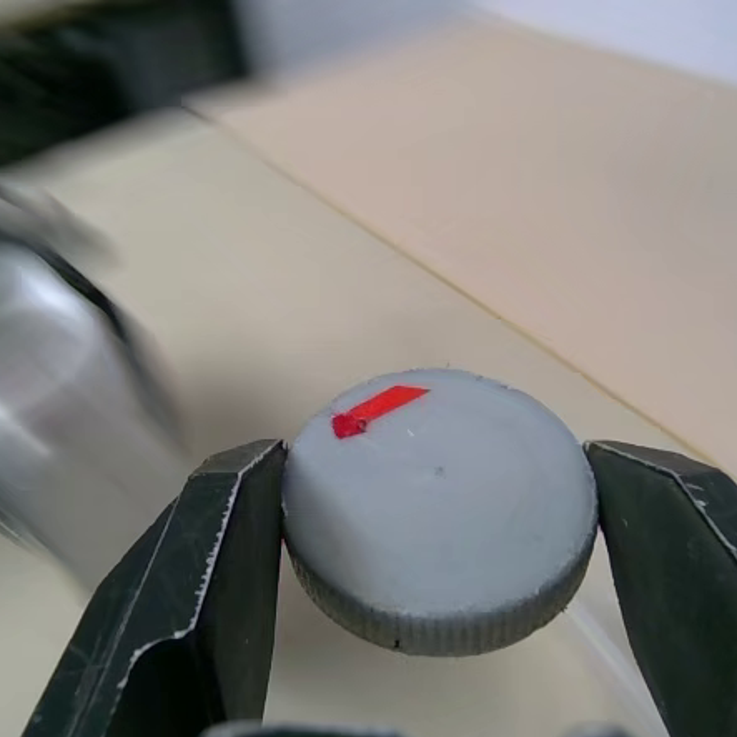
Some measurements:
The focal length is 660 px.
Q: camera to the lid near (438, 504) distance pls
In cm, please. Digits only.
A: 9.2
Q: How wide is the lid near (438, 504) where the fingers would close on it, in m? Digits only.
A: 0.044
